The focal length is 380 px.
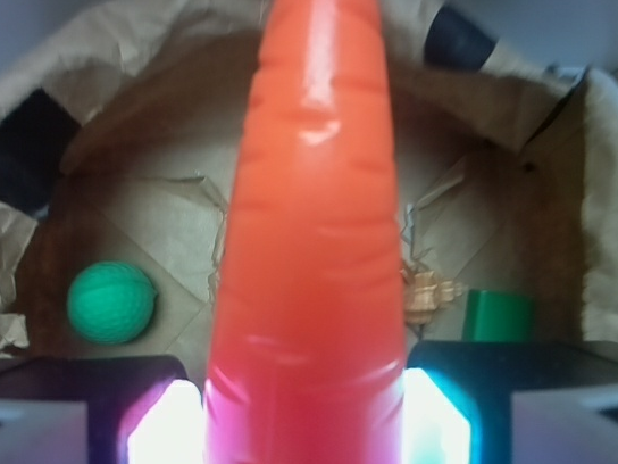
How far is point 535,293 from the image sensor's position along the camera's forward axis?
191 millimetres

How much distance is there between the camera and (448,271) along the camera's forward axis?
20.1cm

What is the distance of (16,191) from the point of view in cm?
11.0

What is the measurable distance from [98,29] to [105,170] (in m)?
0.098

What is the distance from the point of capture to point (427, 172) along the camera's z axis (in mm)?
204

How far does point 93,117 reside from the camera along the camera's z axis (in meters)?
0.127

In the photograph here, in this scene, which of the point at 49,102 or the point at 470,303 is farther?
the point at 470,303

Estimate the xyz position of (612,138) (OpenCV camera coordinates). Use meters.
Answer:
(0.086, -0.026, 0.104)

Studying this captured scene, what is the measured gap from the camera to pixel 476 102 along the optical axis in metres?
0.141

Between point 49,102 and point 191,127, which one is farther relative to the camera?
point 191,127

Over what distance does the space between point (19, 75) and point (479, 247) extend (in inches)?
8.33

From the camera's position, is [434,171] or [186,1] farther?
[434,171]

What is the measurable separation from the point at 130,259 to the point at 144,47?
11.4 centimetres

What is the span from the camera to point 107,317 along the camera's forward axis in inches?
6.72

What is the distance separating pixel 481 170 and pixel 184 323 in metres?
0.177

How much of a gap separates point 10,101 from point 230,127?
11.0 centimetres

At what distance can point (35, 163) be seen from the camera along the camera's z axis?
0.369 feet

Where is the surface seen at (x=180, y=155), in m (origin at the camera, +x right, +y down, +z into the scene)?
(-0.069, -0.042, 0.199)

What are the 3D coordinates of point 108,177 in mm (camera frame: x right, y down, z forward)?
(-109, -30, 196)

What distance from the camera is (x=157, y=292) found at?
193 mm

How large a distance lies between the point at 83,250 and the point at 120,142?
62 mm
